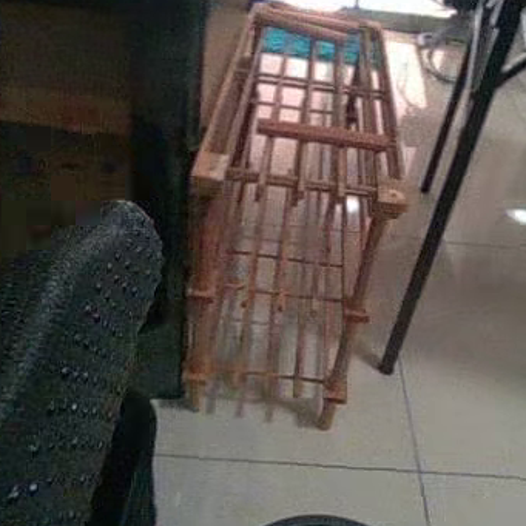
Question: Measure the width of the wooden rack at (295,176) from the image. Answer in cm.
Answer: around 22.3 centimetres

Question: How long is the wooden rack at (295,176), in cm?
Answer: around 63.4 centimetres

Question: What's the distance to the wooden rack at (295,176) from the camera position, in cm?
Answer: around 71.9 centimetres

